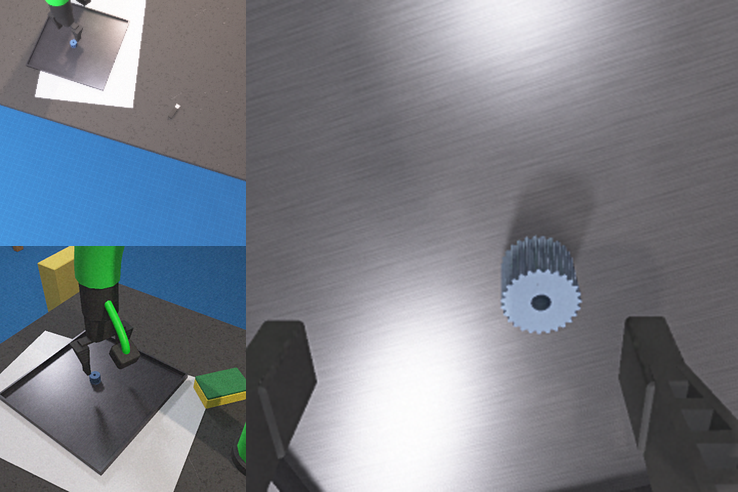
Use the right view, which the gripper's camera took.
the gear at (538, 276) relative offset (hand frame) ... Right 0.019 metres, then up 0.001 metres, then forward 0.029 metres.
